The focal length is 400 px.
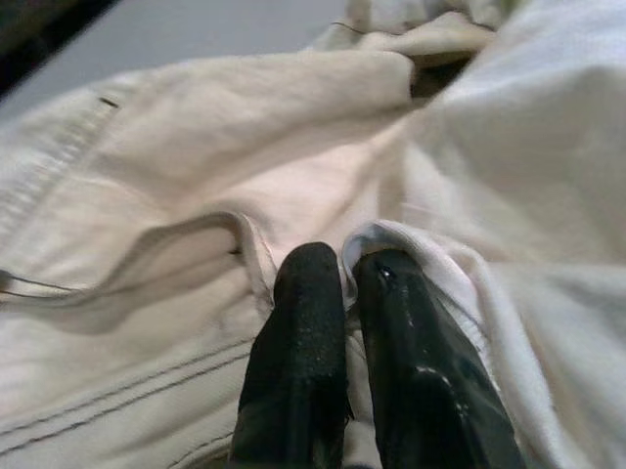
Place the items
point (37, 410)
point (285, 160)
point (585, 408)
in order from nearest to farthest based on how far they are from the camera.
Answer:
point (585, 408), point (37, 410), point (285, 160)

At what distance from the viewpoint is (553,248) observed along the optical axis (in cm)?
9.2

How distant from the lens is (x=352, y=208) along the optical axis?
0.13 m

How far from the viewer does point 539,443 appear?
0.07 meters

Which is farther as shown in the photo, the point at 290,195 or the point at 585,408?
the point at 290,195

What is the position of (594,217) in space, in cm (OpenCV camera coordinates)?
(6.2, -0.4, 8.8)

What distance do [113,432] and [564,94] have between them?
0.422 ft

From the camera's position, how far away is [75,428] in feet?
0.30

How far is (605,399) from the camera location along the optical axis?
78 millimetres

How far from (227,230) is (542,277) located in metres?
0.08

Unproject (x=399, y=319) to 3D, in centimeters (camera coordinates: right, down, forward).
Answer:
(1.4, 1.4, 6.7)

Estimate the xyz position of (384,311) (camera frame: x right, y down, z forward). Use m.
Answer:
(0.012, 0.013, 0.070)

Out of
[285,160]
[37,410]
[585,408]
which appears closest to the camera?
[585,408]

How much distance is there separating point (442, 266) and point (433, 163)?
4.0cm

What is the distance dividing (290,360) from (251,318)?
4.8cm

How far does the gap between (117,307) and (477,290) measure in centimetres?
9.8

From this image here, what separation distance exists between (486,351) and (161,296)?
3.48 inches

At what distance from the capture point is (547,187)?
0.10 meters

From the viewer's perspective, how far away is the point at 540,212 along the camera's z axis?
0.314ft

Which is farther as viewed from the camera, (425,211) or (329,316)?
(425,211)

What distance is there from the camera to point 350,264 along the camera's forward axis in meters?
0.09

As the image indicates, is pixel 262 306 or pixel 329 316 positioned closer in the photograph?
pixel 329 316

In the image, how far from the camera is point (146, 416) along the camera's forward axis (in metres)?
0.09
